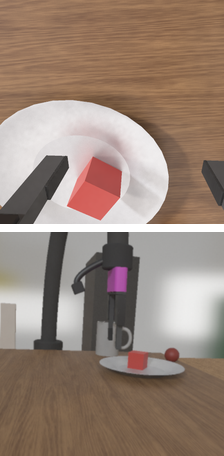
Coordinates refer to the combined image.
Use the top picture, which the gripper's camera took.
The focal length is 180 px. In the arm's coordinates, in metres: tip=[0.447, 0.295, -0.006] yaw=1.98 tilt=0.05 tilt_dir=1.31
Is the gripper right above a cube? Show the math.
Cube: at (96, 189)
Going straight down, the gripper lands at: (134, 138)
Error right in the image ≈ -0.032 m
Error up in the image ≈ -0.037 m
Image right, in the arm's axes = (cos(yaw), sin(yaw)) = (cos(1.98), sin(1.98)) = (-0.398, 0.917)
Image up, in the arm's axes = (-sin(yaw), cos(yaw)) = (-0.917, -0.398)
Move = error right · image right + error up · image up = -0.032 · (-0.398, 0.917) + (-0.037) · (-0.917, -0.398) = (0.047, -0.015) m
New position = tip + move = (0.447, 0.295) + (0.047, -0.015) = (0.494, 0.280) m
Distance to move = √(0.047² + (-0.015)²) = 0.049 m
Lined up (within 0.02 m)? 0.049 ≥ 0.02, so no
